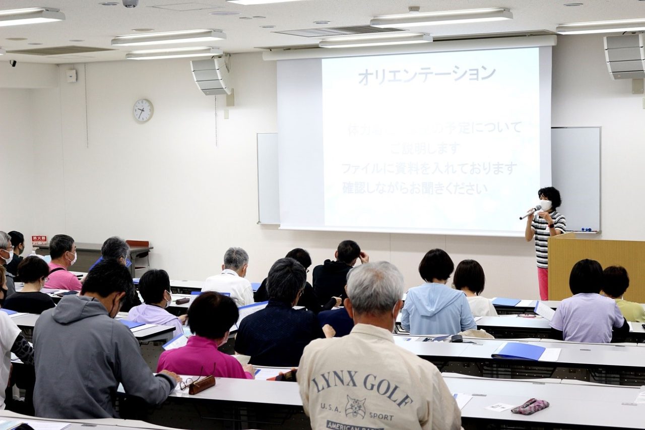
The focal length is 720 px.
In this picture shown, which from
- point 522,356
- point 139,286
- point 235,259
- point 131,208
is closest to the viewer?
point 522,356

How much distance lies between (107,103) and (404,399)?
912cm

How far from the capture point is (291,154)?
8977 mm

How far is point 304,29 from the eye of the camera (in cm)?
730

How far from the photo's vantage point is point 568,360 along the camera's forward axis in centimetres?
358

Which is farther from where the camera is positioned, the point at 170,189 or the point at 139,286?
the point at 170,189

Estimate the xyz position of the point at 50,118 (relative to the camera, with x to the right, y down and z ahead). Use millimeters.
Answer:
(-4025, -1425, 10734)

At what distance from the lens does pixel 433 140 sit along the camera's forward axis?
27.0 feet

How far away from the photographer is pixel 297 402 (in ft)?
9.53

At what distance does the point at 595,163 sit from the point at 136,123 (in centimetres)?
603

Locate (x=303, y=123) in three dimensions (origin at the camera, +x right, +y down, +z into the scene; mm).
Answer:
(-232, -1118, 8891)

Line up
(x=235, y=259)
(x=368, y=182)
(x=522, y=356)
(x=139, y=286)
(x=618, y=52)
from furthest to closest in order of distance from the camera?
(x=368, y=182) → (x=618, y=52) → (x=235, y=259) → (x=139, y=286) → (x=522, y=356)

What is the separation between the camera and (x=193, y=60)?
9094 millimetres

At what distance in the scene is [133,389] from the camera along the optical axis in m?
2.86

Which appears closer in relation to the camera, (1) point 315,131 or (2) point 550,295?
(2) point 550,295

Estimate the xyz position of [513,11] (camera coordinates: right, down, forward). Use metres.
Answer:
(1.65, -1.76, 6.29)

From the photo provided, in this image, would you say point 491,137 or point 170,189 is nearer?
point 491,137

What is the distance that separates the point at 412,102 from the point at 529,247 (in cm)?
209

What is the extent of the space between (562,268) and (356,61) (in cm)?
349

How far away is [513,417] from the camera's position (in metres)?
2.68

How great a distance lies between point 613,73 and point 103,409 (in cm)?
616

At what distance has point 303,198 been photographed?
29.5ft

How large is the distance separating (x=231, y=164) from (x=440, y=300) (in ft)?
18.5
